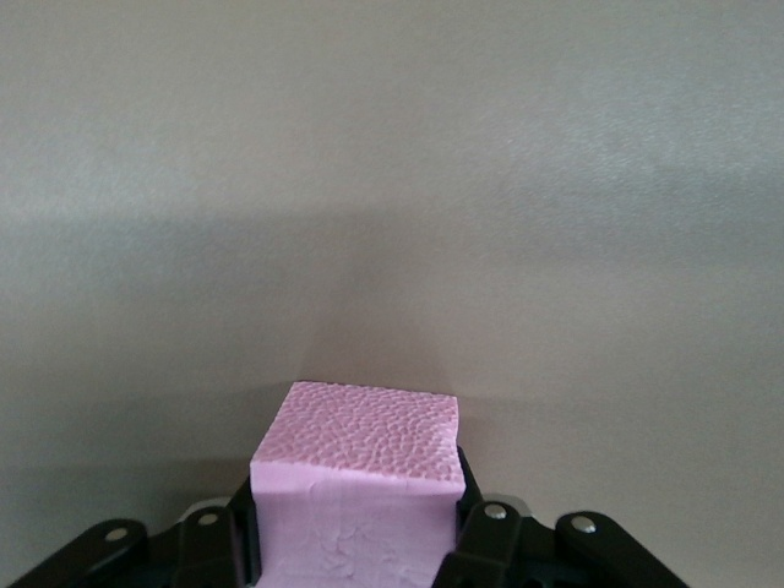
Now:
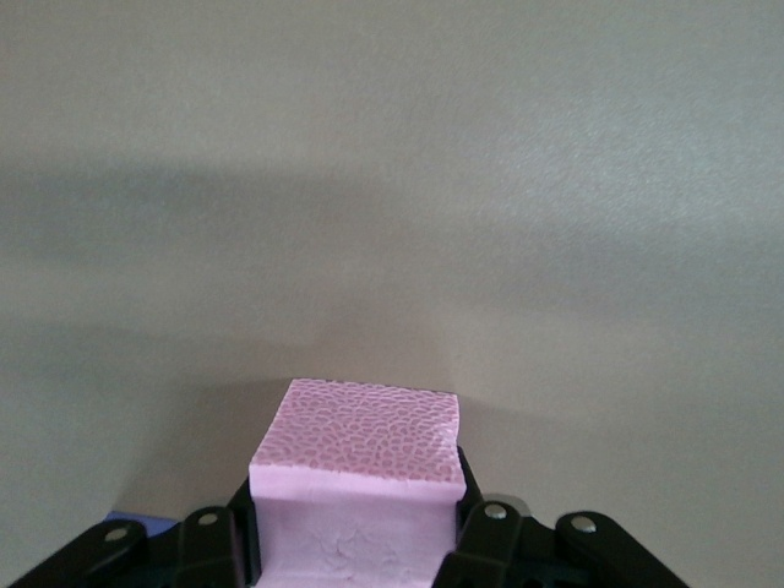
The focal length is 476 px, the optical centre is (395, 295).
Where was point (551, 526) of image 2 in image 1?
on the gripper
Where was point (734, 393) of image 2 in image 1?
[668, 443]
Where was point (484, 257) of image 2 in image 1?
[393, 355]
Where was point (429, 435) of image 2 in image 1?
moved
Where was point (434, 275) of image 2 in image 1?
[350, 378]
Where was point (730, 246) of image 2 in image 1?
[629, 306]
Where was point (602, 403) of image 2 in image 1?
[537, 471]
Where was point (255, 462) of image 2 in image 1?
moved
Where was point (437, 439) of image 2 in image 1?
moved
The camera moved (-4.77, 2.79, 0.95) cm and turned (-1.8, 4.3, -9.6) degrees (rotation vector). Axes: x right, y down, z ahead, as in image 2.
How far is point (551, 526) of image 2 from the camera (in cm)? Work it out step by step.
In image 1: it moves with the camera, so can't triangulate
Depth ≈ 18.7 cm
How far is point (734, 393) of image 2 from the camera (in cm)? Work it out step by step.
In image 1: (668, 443)
Lens distortion: small
Without the rotation = (668, 443) rotated by (1.8, -4.3, 9.6) degrees = (595, 460)
Shift in x = 595 - 734 = -139 px
Pixels from centre = 595 - 395 = 200 px
Depth = (focal length * move right - pixels from centre * move ahead) / shift = (476 * (-4.77) - 200 * 0.95) / (-139) = (-2270.52 - 190) / (-139) = -2460.52 / (-139) = 17.7 cm
